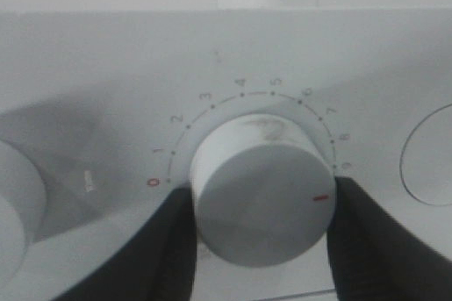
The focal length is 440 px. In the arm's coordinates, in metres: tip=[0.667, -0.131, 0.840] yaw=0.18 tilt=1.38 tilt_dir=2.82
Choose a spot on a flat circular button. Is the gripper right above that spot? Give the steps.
Flat circular button: pixel (450, 154)
Where the gripper would land: (270, 247)
Gap right in the image ~ -0.002 m
Gap up in the image ~ 0.025 m
Image right, in the arm's axes = (cos(yaw), sin(yaw)) = (cos(0.18), sin(0.18)) = (0.984, 0.179)
Image up, in the arm's axes = (-sin(yaw), cos(yaw)) = (-0.179, 0.984)
Move = gap right * image right + gap up * image up = -0.002 * (0.984, 0.179) + 0.025 * (-0.179, 0.984) = (-0.006, 0.024) m
New position = tip + move = (0.667, -0.131) + (-0.006, 0.024) = (0.661, -0.107) m
Distance to move = sqrt((-0.006)**2 + 0.024**2) = 0.025 m
Lined up (within 0.02 m)? 0.025 >= 0.02, so no
